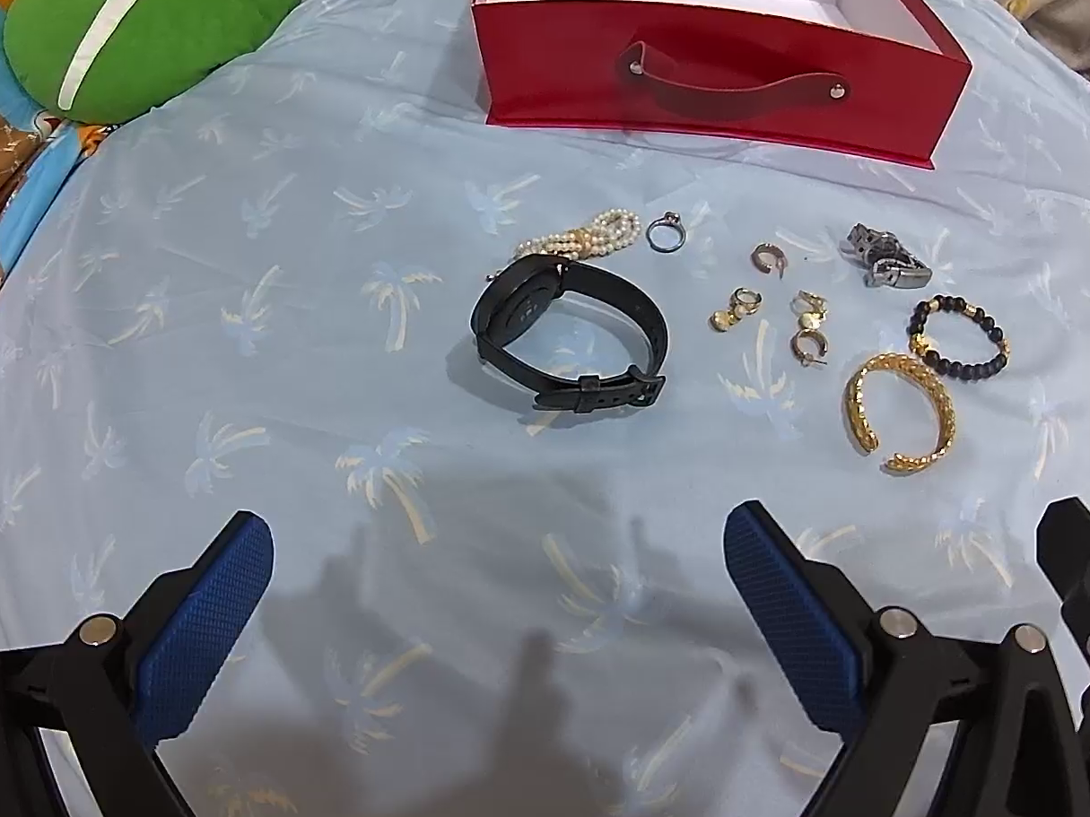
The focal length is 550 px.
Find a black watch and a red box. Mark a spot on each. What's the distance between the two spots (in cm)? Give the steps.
Black watch: pixel (520, 294), depth ≈ 22.7 cm
Red box: pixel (625, 14), depth ≈ 26.5 cm
Offset across the image ≈ 17.8 cm
Depth offset = 26.5 − 22.7 = 3.8 cm
Straight-line distance = √(offset across the image² + depth offset²) = √(17.8² + 3.8²) = 18.2 cm
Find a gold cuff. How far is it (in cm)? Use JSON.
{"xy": [894, 362], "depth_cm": 21.5}
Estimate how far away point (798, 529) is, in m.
0.188
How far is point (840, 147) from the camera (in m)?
0.303
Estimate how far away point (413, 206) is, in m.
0.316
